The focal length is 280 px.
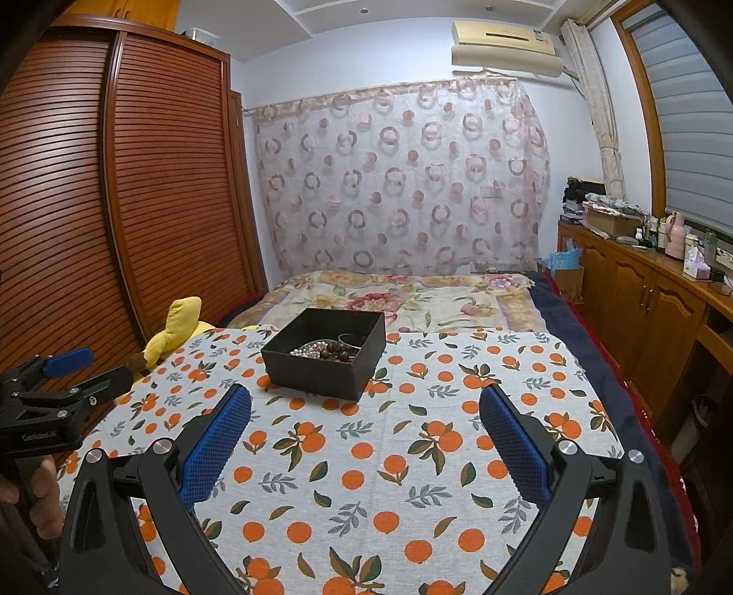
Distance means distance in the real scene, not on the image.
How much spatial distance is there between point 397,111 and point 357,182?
653 mm

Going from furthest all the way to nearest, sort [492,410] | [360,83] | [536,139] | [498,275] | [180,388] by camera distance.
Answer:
[360,83], [536,139], [498,275], [180,388], [492,410]

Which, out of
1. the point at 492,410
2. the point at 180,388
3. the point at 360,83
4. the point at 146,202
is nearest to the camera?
the point at 492,410

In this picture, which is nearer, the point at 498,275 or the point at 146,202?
the point at 146,202

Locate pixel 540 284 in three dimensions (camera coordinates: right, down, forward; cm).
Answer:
(87.3, -12.0, 120.7)

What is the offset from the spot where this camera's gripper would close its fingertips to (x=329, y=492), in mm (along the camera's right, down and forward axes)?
(-33, 127, 83)

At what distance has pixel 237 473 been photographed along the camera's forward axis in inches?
9.07

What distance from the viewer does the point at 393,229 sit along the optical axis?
2.11 m

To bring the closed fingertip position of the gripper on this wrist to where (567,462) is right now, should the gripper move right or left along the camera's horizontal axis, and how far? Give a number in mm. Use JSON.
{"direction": "right", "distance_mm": 54}

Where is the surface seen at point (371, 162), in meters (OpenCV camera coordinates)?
(0.050, -1.107, 1.927)

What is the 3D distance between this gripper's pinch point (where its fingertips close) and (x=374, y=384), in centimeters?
22.5

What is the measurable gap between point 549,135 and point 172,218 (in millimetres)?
2451

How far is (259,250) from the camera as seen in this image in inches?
88.94

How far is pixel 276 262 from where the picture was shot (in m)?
2.42

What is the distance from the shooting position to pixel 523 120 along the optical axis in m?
1.51

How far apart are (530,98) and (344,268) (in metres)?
2.12

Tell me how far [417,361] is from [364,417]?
0.395 ft

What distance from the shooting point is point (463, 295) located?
4.083 ft

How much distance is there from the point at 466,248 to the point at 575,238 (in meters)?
0.87

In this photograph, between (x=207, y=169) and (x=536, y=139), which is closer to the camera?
(x=207, y=169)

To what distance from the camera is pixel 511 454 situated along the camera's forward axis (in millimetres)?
78

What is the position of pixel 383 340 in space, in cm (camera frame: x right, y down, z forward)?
(2.6, 4.6, 40.6)

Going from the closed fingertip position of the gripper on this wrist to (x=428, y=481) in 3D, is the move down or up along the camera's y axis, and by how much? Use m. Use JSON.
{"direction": "down", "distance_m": 0.117}

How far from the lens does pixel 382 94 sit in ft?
5.50

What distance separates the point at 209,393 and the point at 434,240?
6.560ft

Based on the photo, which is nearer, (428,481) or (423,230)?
(428,481)

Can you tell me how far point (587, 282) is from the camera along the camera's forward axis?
4.647 feet
